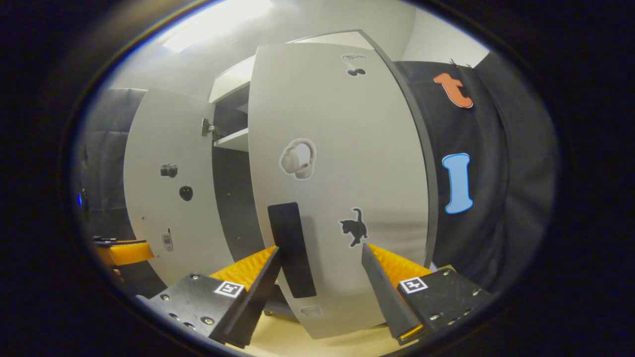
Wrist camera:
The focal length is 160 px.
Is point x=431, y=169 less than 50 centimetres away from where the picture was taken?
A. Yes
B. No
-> A
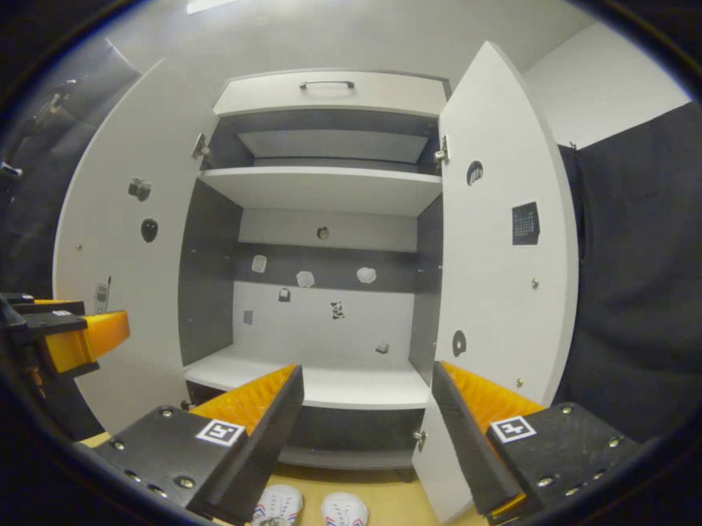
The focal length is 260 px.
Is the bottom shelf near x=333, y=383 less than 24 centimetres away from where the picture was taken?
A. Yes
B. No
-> B
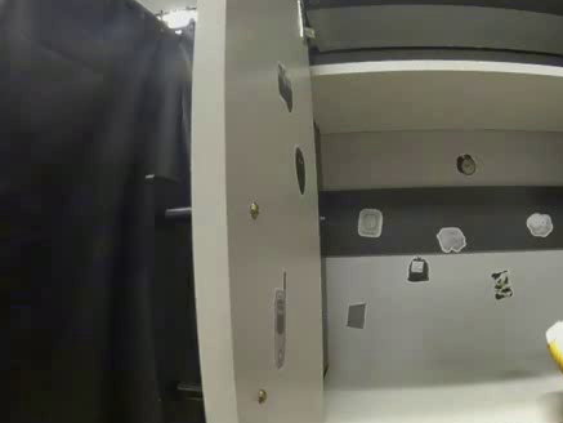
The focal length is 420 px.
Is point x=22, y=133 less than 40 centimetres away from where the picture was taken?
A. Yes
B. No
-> B
